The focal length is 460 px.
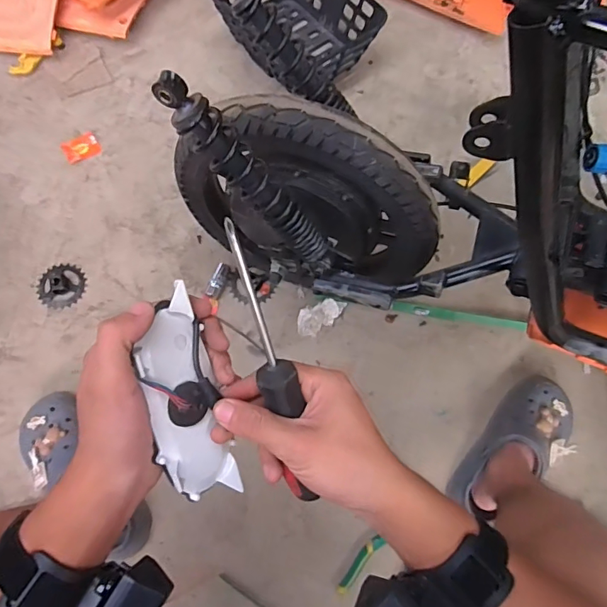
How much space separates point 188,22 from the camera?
45.38 inches

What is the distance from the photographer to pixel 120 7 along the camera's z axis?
109.1cm

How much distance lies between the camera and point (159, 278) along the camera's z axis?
88.4 centimetres

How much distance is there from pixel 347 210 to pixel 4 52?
999mm

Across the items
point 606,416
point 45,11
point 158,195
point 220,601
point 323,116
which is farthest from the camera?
point 45,11

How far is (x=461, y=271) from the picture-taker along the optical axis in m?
0.595

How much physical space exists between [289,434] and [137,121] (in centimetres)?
93.7

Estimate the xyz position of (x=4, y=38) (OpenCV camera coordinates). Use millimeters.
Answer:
(-692, -613, 1076)

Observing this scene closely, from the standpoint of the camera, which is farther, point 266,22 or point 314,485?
point 266,22

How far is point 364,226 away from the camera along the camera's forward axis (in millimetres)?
641

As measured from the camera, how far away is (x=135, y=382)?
0.888 ft

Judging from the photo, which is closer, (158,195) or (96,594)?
(96,594)

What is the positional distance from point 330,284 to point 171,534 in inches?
19.00

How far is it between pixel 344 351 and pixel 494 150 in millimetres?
556

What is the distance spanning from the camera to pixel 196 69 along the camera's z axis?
3.608 feet

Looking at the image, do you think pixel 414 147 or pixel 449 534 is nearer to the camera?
pixel 449 534

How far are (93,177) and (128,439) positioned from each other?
2.791 feet

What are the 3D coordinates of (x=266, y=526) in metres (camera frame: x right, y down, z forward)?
(-0.062, 0.366, 0.763)

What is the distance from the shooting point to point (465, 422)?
2.669ft

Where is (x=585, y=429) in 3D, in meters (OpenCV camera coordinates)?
(0.508, 0.226, 0.837)

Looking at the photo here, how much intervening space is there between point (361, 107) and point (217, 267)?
20.64 inches

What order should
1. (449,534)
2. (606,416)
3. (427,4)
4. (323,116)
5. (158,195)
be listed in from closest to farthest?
(449,534) → (323,116) → (606,416) → (158,195) → (427,4)

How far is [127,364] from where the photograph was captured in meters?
0.269
